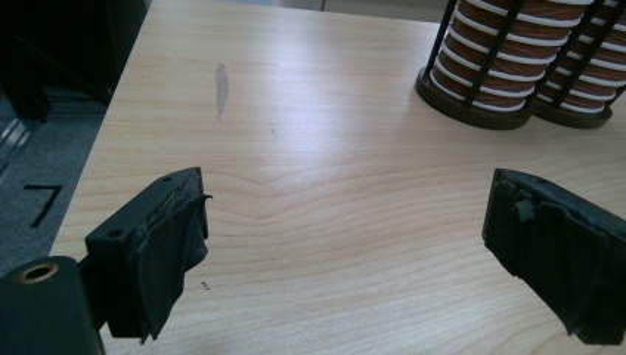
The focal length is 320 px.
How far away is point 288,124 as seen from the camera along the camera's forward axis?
230mm

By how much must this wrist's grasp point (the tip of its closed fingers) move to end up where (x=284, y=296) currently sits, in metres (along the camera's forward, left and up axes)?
(0.020, 0.022, -0.042)

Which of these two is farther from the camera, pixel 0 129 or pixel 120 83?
pixel 0 129

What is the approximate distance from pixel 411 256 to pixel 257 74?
0.204m

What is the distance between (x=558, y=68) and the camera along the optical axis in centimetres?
28.6

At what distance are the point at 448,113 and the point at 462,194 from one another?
10.2 cm

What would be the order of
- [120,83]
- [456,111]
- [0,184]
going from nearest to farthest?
[120,83], [456,111], [0,184]

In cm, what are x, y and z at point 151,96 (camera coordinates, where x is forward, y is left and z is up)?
(23.1, 11.7, 5.9)

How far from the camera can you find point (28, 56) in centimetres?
106.7

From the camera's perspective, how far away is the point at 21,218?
0.868 metres

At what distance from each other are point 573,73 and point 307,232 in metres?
0.286

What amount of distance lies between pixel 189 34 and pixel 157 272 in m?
0.320

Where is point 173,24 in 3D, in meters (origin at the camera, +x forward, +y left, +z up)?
(0.342, 0.150, 0.164)

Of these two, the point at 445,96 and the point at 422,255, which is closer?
the point at 422,255

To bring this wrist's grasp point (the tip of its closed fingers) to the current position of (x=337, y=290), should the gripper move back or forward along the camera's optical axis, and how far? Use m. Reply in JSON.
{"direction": "forward", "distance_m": 0.026}

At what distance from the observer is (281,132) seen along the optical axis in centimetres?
22.2

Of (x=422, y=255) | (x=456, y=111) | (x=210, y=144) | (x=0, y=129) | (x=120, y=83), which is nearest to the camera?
(x=422, y=255)

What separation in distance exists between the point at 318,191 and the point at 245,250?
56mm

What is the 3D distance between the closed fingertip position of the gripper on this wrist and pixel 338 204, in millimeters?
65

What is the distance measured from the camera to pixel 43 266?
0.198 feet

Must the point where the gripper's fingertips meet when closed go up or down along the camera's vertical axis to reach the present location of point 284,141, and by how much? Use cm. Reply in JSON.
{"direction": "up", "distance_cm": 3.2}

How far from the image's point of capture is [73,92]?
4.366ft

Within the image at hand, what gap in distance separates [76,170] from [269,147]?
1.093 metres

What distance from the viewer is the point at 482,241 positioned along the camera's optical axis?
172 millimetres

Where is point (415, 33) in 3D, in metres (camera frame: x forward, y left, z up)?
(0.458, -0.147, 0.207)

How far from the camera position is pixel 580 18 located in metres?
0.230

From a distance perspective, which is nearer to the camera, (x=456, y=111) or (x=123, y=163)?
(x=123, y=163)
